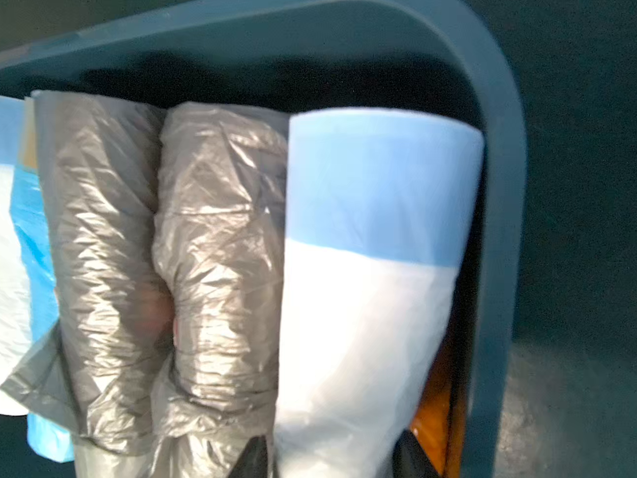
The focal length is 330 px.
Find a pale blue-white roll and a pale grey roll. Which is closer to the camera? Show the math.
Pale blue-white roll: at (382, 182), depth ~ 7.2 cm
Pale grey roll: at (218, 248), depth ~ 9.7 cm
Comparison: 7.2 < 9.7
Closer: pale blue-white roll
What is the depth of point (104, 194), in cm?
10.9
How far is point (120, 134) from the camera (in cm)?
10.6
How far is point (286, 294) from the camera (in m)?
0.088
